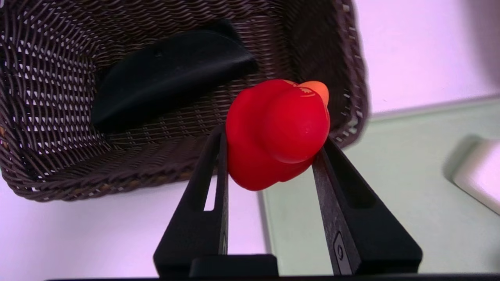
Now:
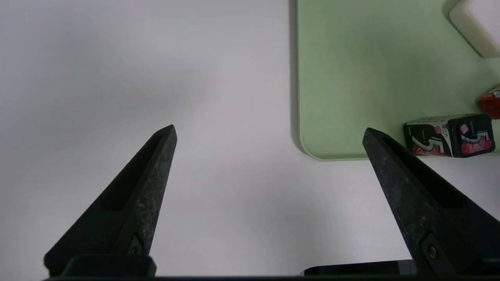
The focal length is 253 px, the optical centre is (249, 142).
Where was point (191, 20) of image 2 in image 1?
[157, 231]
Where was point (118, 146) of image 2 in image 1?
out of view
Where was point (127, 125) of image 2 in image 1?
out of view
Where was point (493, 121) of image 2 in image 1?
out of view
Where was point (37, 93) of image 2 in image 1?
out of view
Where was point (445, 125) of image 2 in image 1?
out of view
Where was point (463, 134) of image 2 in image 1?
out of view
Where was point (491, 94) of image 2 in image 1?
out of view
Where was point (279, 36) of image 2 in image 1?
[251, 234]
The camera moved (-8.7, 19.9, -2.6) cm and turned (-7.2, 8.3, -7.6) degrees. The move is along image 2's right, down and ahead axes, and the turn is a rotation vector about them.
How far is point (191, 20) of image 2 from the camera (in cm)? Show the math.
In image 1: (157, 231)
Lens distortion: small
Without the rotation = (157, 231) rotated by (7.2, -8.3, 7.6) degrees = (107, 186)
Shift in y = 186 - 20 = 166 px
Pixels from centre = 186 - 142 = 44 px
Depth = (focal length * move down - pixels from centre * move ahead) / shift = (253 * 19.9 - 44 * (-2.6)) / 166 = (5034.7 - (-114.4)) / 166 = 5149.1 / 166 = 31.0 cm
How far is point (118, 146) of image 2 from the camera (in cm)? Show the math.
In image 1: out of view, so can't triangulate
Depth ≈ 30.4 cm
